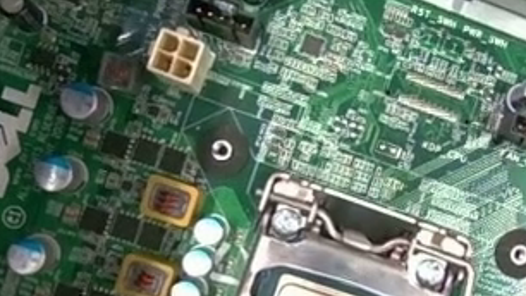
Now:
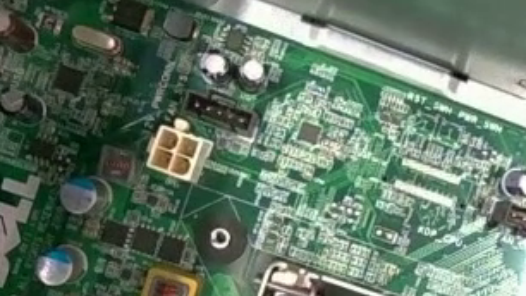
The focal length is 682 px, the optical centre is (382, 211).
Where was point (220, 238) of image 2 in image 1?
[222, 150]
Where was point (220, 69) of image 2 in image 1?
out of view
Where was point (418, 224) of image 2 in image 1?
[422, 139]
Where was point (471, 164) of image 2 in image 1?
[476, 79]
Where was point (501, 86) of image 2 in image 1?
[505, 5]
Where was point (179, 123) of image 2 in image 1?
[181, 29]
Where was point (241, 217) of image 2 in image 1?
[243, 130]
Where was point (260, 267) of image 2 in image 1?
[262, 179]
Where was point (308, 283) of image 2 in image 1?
[311, 195]
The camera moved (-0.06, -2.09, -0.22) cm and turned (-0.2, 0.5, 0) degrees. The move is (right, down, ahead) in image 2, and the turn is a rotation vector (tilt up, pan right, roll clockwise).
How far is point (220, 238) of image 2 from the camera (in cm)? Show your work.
Same point in image 1: (222, 150)
Lens distortion: small
Without the rotation = (222, 150) rotated by (0.2, -0.5, 0) degrees = (216, 147)
Parallax in y = 147 - 238 = -91 px
Pixels from centre = 147 - 211 = -64 px
Depth = (focal length · move down - pixels from centre · move ahead) / parallax = (682 · (-2.09) - (-64) · (-0.22)) / (-91) = (-1425.38 - 14.08) / (-91) = -1439.46 / (-91) = 15.8 cm
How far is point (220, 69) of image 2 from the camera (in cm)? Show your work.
Same point in image 1: out of view, so can't triangulate
Depth by eye ≈ 14.9 cm
